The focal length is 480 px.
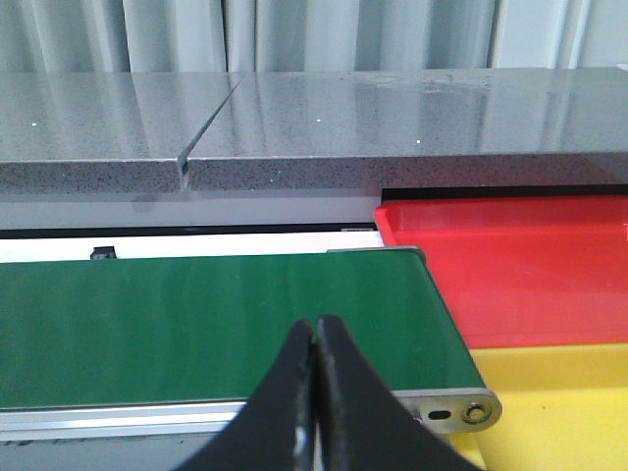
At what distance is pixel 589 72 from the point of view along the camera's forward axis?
100.5 centimetres

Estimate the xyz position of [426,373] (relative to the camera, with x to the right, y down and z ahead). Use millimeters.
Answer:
(63, 82, 266)

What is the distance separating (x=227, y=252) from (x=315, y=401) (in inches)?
17.85

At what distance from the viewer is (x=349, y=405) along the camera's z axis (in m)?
0.076

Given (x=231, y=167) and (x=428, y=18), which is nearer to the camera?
(x=231, y=167)

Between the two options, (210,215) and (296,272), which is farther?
(210,215)

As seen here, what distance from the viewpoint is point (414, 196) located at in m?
0.557

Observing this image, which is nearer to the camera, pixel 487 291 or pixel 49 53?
pixel 487 291

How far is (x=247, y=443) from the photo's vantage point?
0.067 meters

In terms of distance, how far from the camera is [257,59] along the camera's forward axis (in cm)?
107.8

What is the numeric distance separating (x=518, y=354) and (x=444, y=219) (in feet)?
0.791

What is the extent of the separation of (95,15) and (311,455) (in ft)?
3.882

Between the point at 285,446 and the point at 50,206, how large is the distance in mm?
572

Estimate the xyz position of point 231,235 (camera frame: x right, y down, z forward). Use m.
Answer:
(-0.095, 0.013, 0.569)

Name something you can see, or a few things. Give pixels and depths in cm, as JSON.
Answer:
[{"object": "red tray", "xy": [520, 265], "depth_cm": 49.5}, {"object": "yellow tray", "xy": [560, 403], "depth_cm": 33.1}]

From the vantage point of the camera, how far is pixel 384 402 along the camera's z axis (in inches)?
3.02

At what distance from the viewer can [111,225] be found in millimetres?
569

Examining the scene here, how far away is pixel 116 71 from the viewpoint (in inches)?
43.39
